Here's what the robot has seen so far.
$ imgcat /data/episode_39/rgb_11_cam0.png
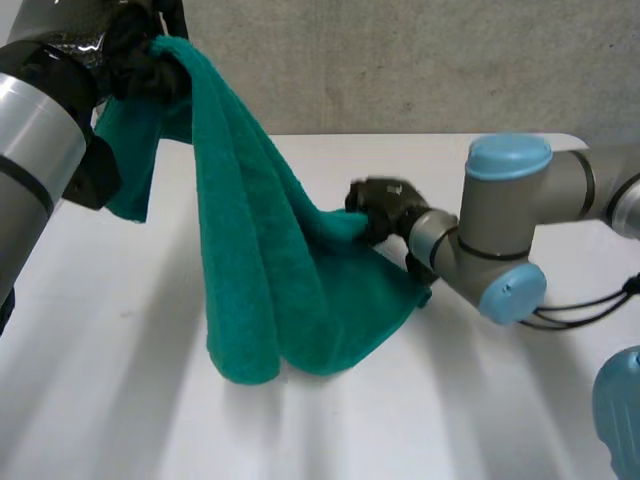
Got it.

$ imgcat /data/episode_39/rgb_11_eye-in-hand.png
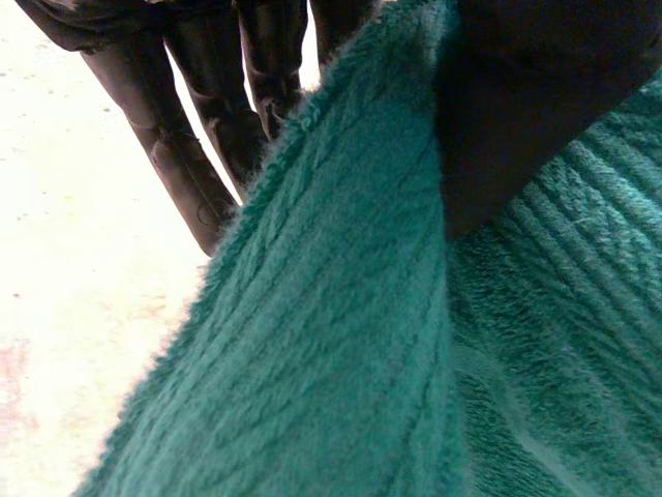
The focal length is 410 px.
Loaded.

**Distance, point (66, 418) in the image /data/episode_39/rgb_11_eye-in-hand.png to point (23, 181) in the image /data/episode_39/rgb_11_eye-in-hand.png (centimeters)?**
36.9 cm

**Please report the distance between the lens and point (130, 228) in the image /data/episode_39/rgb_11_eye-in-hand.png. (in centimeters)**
65.5 cm

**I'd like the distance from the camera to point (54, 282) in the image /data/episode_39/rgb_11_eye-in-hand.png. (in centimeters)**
61.9 cm

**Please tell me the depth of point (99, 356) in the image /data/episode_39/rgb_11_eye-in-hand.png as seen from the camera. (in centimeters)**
62.0 cm

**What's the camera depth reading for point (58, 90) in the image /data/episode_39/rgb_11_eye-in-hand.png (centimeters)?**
65.3 cm

